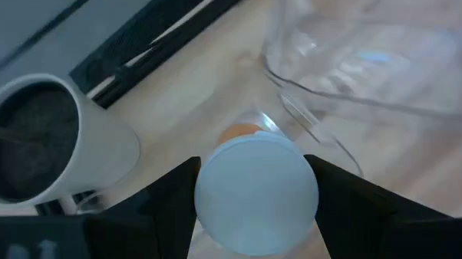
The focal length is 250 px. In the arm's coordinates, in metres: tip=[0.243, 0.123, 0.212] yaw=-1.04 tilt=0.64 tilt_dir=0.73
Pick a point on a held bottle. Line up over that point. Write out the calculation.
Held bottle: pixel (254, 191)
Where the gripper would land: (250, 166)
Gap right in the image ~ 0.002 m
Gap up in the image ~ -0.010 m
Image right, in the arm's axes = (cos(yaw), sin(yaw)) = (cos(-1.04), sin(-1.04)) = (0.506, -0.862)
Image up, in the arm's axes = (-sin(yaw), cos(yaw)) = (0.862, 0.506)
Move = gap right * image right + gap up * image up = 0.002 * (0.506, -0.862) + (-0.010) * (0.862, 0.506) = (-0.008, -0.007) m
Goal = tip + move = (0.243, 0.123) + (-0.008, -0.007) = (0.235, 0.116) m
Length of the move = sqrt((-0.008)**2 + (-0.007)**2) = 0.011 m
Already lined up (within 0.02 m)? 0.011 < 0.02, so yes
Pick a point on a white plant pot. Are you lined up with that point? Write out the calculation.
White plant pot: pixel (47, 145)
Where the gripper would land: (250, 166)
Gap right in the image ~ -0.206 m
Gap up in the image ~ 0.033 m
Image right, in the arm's axes = (cos(yaw), sin(yaw)) = (cos(-1.04), sin(-1.04)) = (0.506, -0.862)
Image up, in the arm's axes = (-sin(yaw), cos(yaw)) = (0.862, 0.506)
Move = gap right * image right + gap up * image up = -0.206 * (0.506, -0.862) + 0.033 * (0.862, 0.506) = (-0.076, 0.194) m
Goal = tip + move = (0.243, 0.123) + (-0.076, 0.194) = (0.167, 0.317) m
Length of the move = sqrt((-0.076)**2 + 0.194**2) = 0.208 m
Lined up (within 0.02 m)? 0.208 >= 0.02, so no
